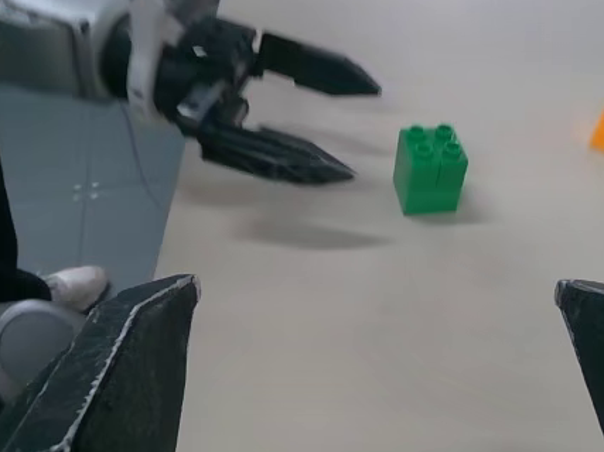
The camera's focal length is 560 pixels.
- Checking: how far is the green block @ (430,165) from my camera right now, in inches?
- That's 11.2 in.
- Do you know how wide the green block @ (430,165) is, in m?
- 0.040 m, roughly.
